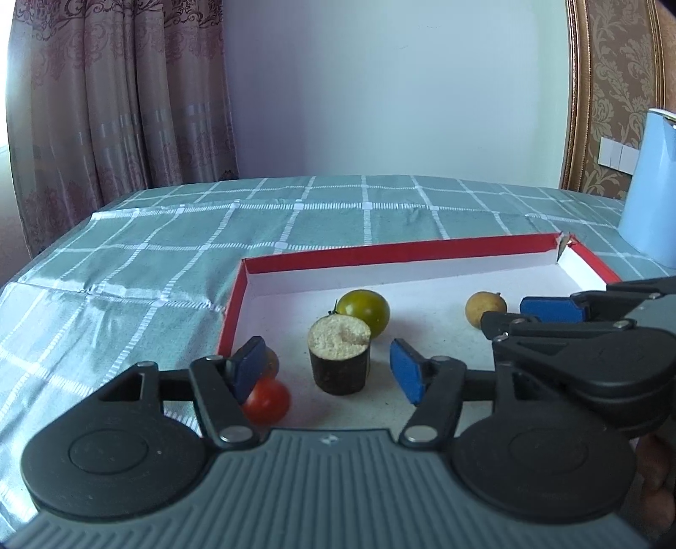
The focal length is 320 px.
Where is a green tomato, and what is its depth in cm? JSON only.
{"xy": [364, 306], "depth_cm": 19.1}
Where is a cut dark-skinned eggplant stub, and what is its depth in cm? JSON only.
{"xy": [340, 356], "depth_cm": 15.2}
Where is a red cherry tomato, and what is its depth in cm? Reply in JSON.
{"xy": [267, 401], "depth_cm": 14.4}
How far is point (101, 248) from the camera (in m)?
0.343
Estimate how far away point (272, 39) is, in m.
0.909
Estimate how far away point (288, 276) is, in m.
0.248
